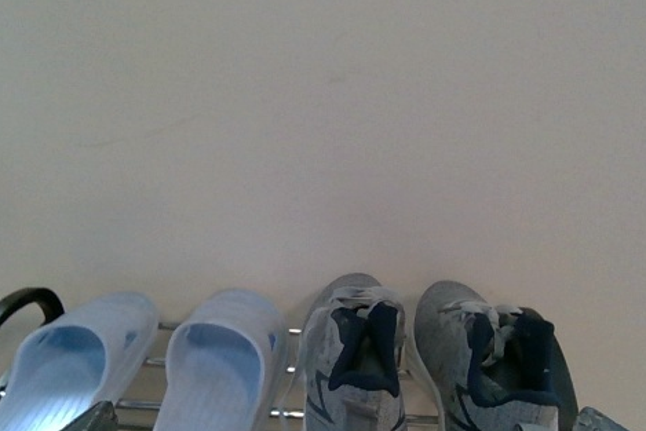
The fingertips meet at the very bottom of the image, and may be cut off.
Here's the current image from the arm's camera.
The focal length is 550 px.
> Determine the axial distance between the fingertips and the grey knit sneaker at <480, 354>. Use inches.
Roughly 9.3 inches.
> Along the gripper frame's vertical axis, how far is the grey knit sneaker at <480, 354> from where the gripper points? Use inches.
6.1 inches down.
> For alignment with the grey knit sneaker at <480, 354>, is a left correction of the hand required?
No
